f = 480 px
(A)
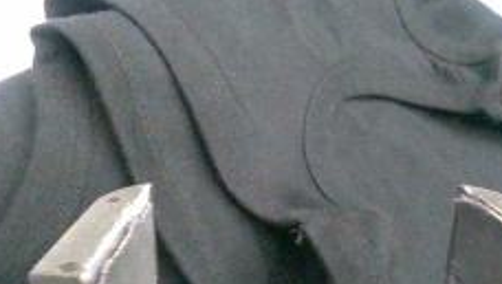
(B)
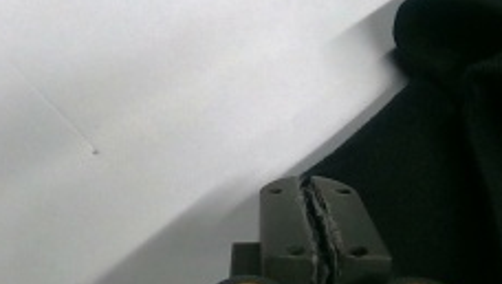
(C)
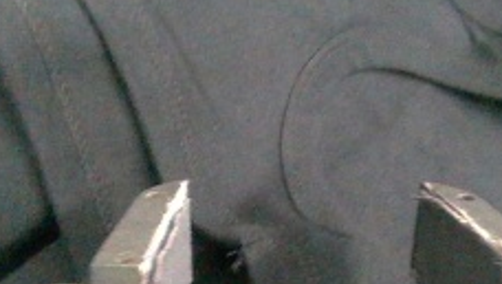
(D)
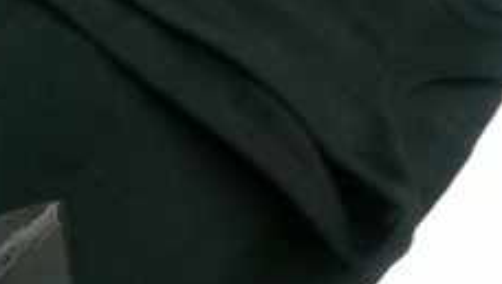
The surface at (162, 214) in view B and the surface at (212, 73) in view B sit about 5 cm from each other.
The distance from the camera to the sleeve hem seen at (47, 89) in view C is 13 cm.
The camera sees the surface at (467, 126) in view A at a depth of 26 cm.
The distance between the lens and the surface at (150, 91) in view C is 15 cm.
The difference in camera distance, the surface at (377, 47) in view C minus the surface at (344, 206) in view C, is 4 cm.
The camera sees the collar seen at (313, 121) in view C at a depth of 18 cm.
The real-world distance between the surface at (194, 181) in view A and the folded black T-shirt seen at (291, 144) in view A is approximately 5 cm.
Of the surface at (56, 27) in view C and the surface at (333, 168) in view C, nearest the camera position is the surface at (56, 27) in view C.
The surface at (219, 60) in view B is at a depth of 14 cm.
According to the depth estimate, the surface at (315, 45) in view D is 25 cm from the camera.
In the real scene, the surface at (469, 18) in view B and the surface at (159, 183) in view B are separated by 10 cm, point to point.
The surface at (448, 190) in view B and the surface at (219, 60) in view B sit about 7 cm from each other.
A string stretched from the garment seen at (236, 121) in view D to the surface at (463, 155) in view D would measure 12 cm.
